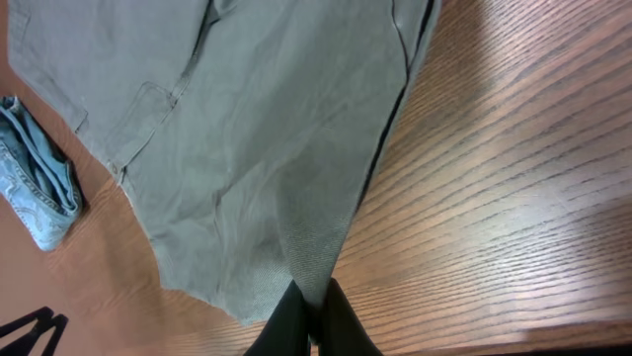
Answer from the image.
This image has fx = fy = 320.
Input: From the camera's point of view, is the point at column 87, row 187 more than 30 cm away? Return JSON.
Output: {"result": true}
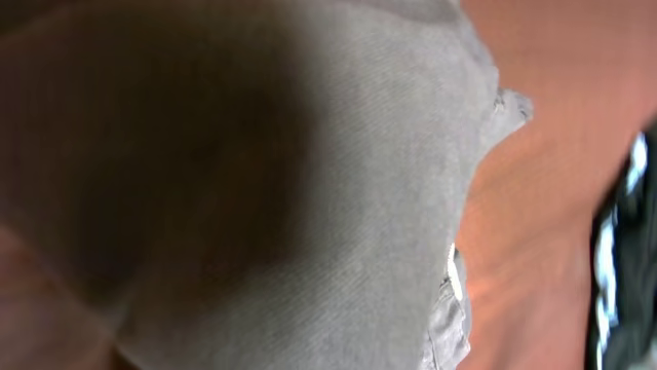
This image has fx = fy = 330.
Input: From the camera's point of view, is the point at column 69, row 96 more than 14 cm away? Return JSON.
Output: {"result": false}
